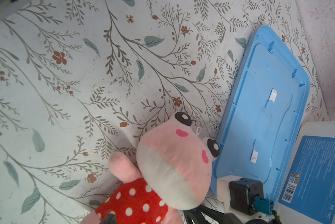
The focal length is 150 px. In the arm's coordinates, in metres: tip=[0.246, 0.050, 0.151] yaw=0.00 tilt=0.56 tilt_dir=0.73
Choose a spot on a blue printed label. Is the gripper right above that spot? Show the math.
Blue printed label: pixel (316, 179)
Where the gripper would land: (133, 169)
Error right in the picture ~ 0.407 m
Error up in the picture ~ -0.069 m
Picture right, in the arm's axes = (cos(yaw), sin(yaw)) = (cos(0.00), sin(0.00)) = (1.000, 0.000)
Picture up, in the arm's axes = (-sin(yaw), cos(yaw)) = (0.000, 1.000)
Move = error right * picture right + error up * picture up = 0.407 * (1.000, 0.000) + (-0.069) * (0.000, 1.000) = (0.407, -0.069) m
Goal = tip + move = (0.246, 0.050) + (0.407, -0.069) = (0.653, -0.019) m
Distance to move = sqrt(0.407**2 + (-0.069)**2) = 0.413 m
Lined up (within 0.02 m)? 0.413 >= 0.02, so no
